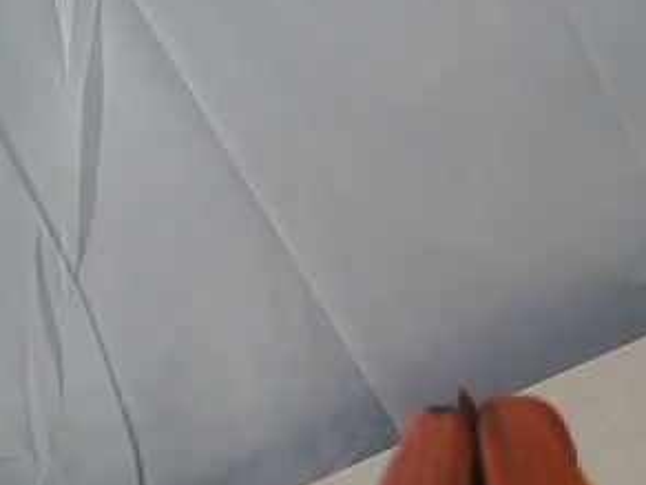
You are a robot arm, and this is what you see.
What's the depth to pixel (624, 167)?
Options: 71 cm | 104 cm | 49 cm
Answer: 71 cm
Depth of pixel (54, 120) from the viewer?
Options: 138 cm | 76 cm
Answer: 76 cm
If you stretched a string from pixel (193, 156) straight to pixel (472, 266), how long would it be?
Options: 14 cm | 29 cm | 20 cm | 42 cm
Answer: 20 cm
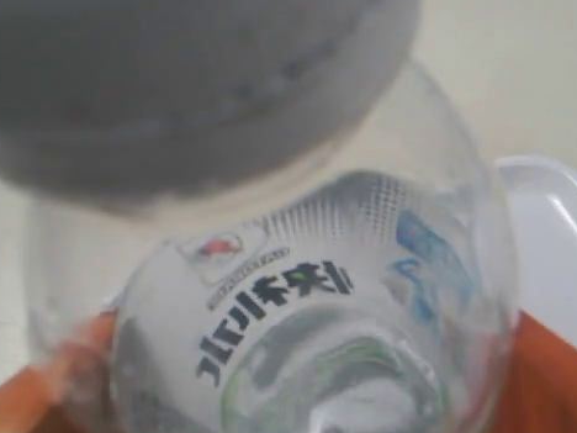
What's the depth to pixel (540, 431)?
Options: 9 cm | 14 cm | 23 cm
Answer: 9 cm
Depth of pixel (59, 410) from the viewer?
Options: 9 cm | 25 cm | 15 cm
Answer: 9 cm
If you stretched a string from pixel (15, 249) straight to pixel (525, 326), how long would it be?
Options: 8 cm | 31 cm | 20 cm | 13 cm
Answer: 31 cm
